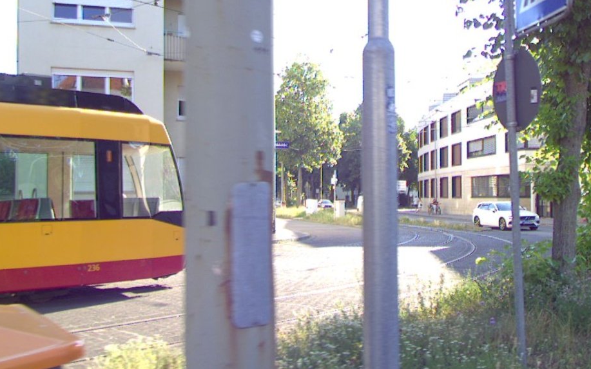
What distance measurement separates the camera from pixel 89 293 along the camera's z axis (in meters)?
10.9

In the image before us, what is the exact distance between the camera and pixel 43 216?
12017mm

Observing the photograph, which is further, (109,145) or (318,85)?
(318,85)

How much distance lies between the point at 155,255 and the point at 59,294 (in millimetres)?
1688

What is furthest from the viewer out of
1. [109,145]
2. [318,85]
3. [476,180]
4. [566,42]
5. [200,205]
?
[318,85]

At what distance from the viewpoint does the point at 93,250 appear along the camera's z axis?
33.3 feet

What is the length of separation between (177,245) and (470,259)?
8.27 metres

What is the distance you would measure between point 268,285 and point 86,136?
4087mm

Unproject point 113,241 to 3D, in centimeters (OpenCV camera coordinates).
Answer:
(-296, 90, 1038)

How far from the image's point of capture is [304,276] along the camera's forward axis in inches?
510

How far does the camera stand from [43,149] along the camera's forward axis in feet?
39.7

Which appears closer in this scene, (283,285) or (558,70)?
(558,70)

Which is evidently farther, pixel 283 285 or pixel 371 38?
pixel 283 285

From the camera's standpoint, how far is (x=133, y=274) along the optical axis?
1062cm

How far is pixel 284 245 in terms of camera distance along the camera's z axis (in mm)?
21513

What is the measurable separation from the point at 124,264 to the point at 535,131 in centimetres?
665

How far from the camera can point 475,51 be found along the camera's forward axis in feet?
28.0

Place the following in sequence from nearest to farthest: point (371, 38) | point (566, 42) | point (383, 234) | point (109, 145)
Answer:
point (371, 38) < point (566, 42) < point (109, 145) < point (383, 234)

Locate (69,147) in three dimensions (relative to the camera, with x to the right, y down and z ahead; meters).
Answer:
(-4.30, -0.69, 12.13)

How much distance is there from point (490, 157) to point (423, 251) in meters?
36.7

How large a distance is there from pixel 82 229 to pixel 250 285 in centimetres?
313

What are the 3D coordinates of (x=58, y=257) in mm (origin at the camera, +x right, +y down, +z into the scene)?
(-3592, 1058, 9625)

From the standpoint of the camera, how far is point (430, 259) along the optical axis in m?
16.3
